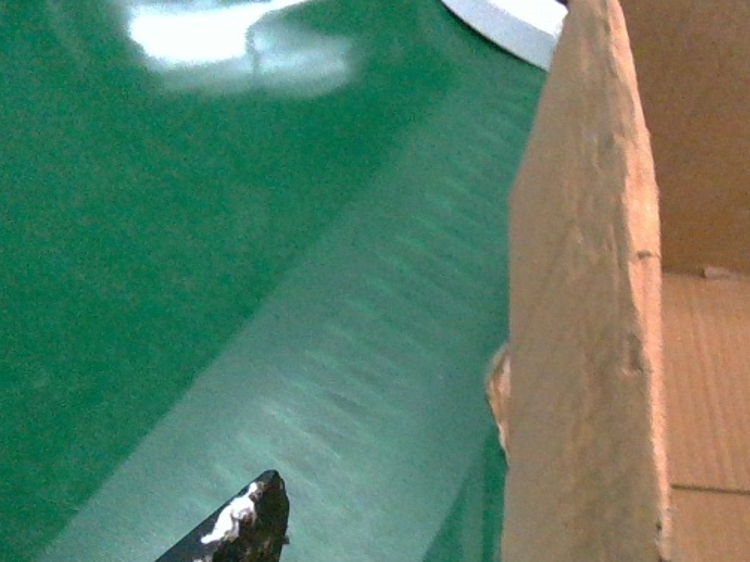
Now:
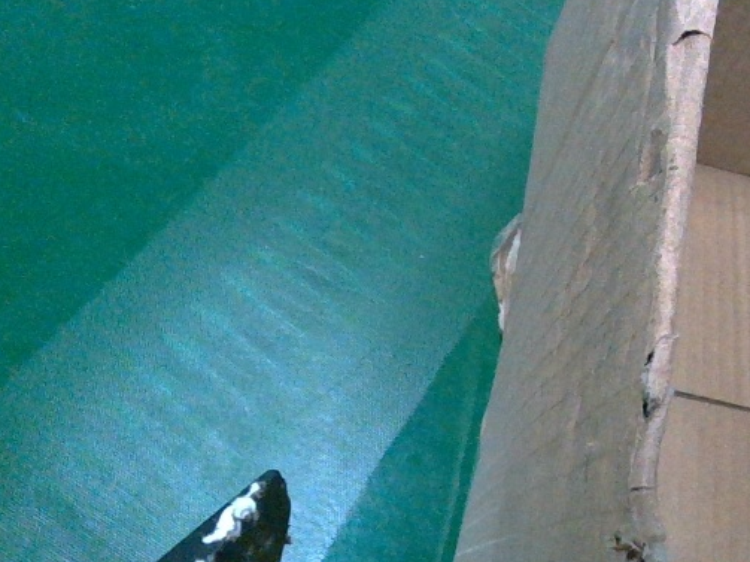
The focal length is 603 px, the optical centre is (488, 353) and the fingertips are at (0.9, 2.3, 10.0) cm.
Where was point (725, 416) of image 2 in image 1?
[714, 501]
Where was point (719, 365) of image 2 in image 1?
[702, 454]
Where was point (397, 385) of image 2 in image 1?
[427, 496]
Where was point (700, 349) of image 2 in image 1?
[682, 442]
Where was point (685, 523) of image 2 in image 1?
out of view
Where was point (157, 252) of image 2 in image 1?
[204, 389]
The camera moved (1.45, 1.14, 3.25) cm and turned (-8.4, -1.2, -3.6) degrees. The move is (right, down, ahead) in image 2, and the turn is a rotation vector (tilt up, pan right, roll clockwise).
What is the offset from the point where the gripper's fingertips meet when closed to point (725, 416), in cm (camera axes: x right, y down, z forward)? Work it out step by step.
Same point in image 1: (714, 501)
Lens distortion: small, but the shift is too small to rely on once the turn is undone
Estimated depth ≈ 27.6 cm
Right of the camera = (x - centre x) * depth / focal length = (725 - 488) * 27.6 / 603 = 10.8 cm
Down from the camera = (y - centre y) * depth / focal length = (416 - 353) * 27.6 / 603 = 2.9 cm
From the fingertips = (right, down, depth) - fingertips = (10.8, 2.9, 27.6) - (0.9, 2.3, 10.0) = (9.9, 0.6, 17.6) cm
Between the fingers? no
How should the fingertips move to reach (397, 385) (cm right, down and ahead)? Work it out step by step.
Same point in image 1: (427, 496)
Lens distortion: small
Corrected for the turn = (427, 496) rotated by (8.4, 1.2, 3.6) degrees = (435, 401)
Parallax in x = 435 - 397 = 38 px
Pixels from centre = 435 - 488 = -53 px
Depth = (focal length * move right - pixels from centre * move ahead) / parallax = (603 * 1.45 - (-53) * 3.25) / 38 = (874.35 - (-172.25)) / 38 = 1046.6 / 38 = 27.5 cm
Right of the camera = (x - centre x) * depth / focal length = (397 - 488) * 27.5 / 603 = -4.2 cm
Down from the camera = (y - centre y) * depth / focal length = (385 - 353) * 27.5 / 603 = 1.5 cm
From the fingertips = (right, down, depth) - fingertips = (-4.2, 1.5, 27.5) - (0.9, 2.3, 10.0) = (-5.1, -0.8, 17.5) cm
Between the fingers? no
